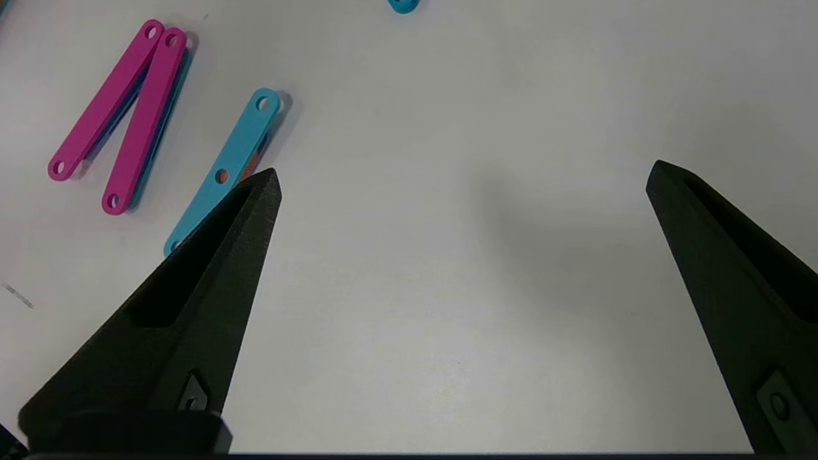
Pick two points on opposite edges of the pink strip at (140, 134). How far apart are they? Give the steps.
Real size ~ 12.8 cm
Opposite edges: (112, 214), (178, 29)
Apparent size = sqrt((178 - 112)**2 + (214 - 29)**2) = 196 px
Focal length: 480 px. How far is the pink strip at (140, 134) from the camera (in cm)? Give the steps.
Depth = focal length * real size / apparent size = 480 * 12.8 / 196 = 31.3 cm
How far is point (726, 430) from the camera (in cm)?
20.4
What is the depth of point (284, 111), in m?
0.29
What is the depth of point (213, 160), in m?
0.30
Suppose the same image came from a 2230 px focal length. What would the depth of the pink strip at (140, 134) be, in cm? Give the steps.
Depth = focal length * real size / apparent size = 2230 * 12.8 / 196 = 145.6 cm
